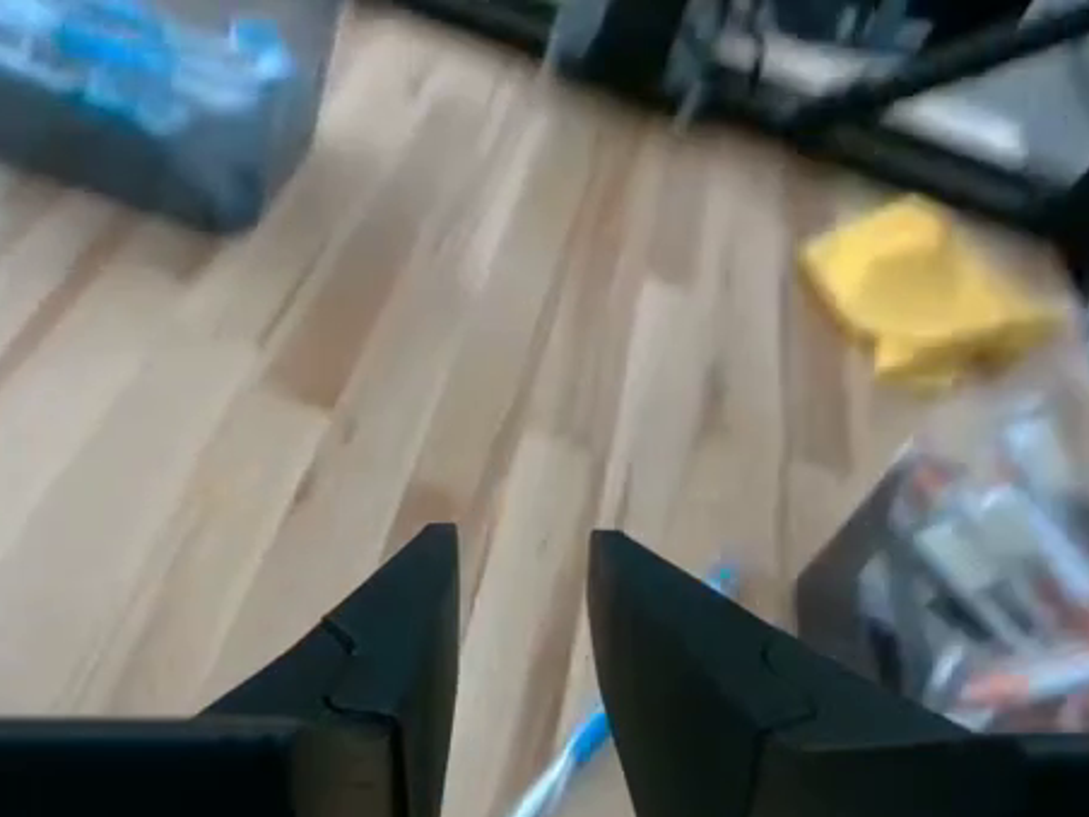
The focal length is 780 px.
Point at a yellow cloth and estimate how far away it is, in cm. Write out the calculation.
Position in the image: (914, 290)
Endpoints: (873, 212), (979, 361)
Span in pixels = √((979 - 873)² + (361 - 212)²) = 183 px
True span ≈ 11.7 cm
Distance from the camera = focal length × true span / span in pixels = 780 × 11.7 / 183 = 49.9 cm
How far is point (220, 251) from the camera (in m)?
0.413
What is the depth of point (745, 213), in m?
0.543
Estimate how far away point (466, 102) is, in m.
0.549
